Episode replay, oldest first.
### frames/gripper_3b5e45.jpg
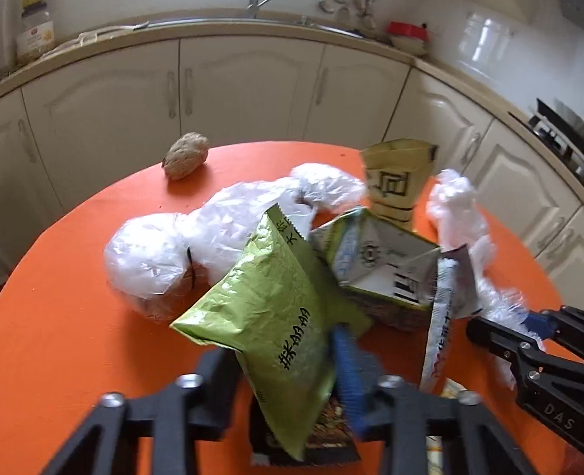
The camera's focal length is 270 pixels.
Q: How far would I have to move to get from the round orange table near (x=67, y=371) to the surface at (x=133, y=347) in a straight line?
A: About 2.4 inches
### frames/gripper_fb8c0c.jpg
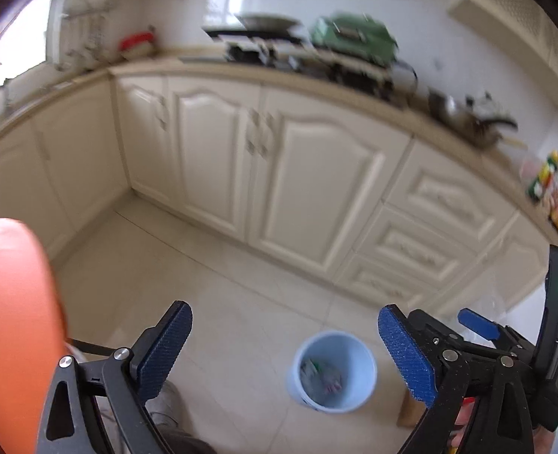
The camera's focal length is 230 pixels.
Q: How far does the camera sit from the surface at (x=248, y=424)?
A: About 23.0 inches
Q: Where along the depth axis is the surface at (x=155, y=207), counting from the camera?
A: About 47.2 inches
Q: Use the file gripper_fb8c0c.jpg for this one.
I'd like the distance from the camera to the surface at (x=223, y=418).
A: About 23.1 inches
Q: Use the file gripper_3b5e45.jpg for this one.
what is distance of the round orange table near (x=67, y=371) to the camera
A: About 5.1 inches
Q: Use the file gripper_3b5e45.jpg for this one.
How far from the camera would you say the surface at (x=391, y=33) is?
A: About 48.6 inches
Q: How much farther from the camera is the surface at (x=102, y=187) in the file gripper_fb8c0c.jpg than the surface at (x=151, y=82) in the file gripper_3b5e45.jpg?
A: 16.9 inches
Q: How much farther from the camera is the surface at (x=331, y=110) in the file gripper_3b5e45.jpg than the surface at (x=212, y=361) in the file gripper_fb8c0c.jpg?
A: 9.8 inches
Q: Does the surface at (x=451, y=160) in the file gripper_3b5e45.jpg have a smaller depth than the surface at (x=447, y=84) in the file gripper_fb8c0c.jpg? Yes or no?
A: No
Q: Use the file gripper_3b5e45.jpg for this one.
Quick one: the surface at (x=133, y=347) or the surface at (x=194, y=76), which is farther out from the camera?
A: The surface at (x=194, y=76)
